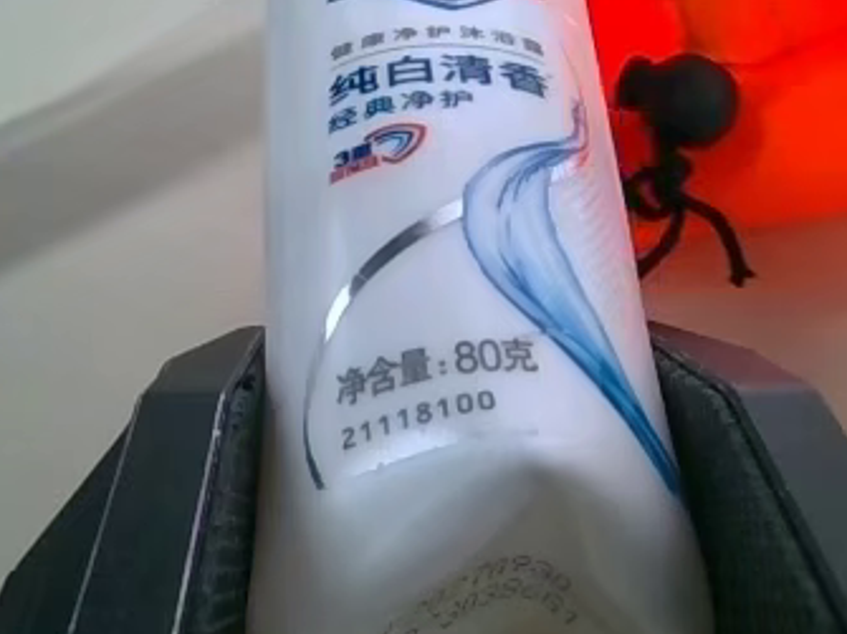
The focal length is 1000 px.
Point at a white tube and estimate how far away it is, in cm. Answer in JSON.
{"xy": [453, 291], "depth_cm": 7.6}
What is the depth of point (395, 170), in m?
0.085
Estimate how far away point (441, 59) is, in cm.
9.2
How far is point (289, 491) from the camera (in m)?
0.073
